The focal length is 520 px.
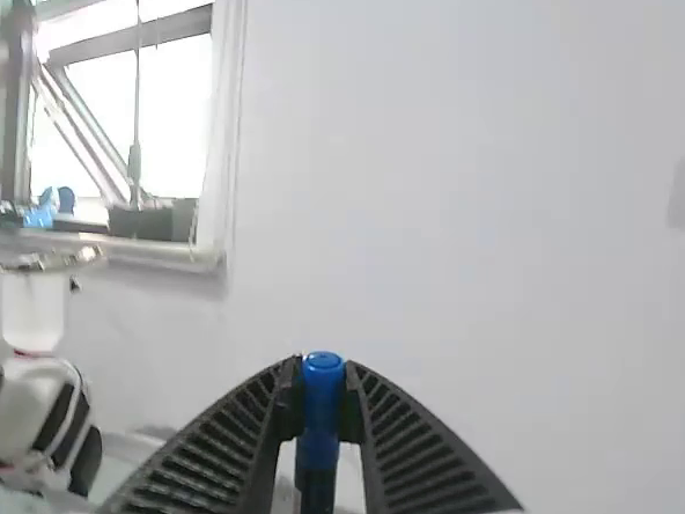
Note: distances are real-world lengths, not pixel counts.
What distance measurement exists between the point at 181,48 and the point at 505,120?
0.760 meters

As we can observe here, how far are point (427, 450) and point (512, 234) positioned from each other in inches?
17.76

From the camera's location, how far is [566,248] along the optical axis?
1.590 ft

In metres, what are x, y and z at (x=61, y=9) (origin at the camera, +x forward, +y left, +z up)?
(1.304, 0.684, 0.603)

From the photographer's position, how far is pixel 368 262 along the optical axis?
1.985 feet

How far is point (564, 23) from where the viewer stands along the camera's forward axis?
493 millimetres

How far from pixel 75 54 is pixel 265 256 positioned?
0.944 metres

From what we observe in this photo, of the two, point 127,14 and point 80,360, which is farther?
point 127,14

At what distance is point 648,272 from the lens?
17.58 inches

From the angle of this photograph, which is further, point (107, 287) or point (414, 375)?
point (107, 287)

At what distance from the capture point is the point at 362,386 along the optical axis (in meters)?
0.118

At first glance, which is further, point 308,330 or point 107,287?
point 107,287

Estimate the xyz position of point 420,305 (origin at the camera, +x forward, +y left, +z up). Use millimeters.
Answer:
(565, -85, -52)

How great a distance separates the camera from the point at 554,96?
19.55 inches

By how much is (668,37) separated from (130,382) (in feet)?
2.733

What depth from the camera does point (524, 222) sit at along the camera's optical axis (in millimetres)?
508

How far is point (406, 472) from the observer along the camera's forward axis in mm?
89

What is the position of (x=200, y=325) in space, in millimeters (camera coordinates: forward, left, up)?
(760, 205, -100)

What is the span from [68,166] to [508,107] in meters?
1.196

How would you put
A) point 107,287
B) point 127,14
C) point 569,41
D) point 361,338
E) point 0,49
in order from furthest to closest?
point 0,49 > point 127,14 > point 107,287 > point 361,338 > point 569,41

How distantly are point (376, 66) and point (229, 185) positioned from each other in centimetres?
26.8

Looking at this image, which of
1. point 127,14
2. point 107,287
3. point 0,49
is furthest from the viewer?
point 0,49

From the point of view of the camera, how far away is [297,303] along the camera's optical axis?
0.661 meters
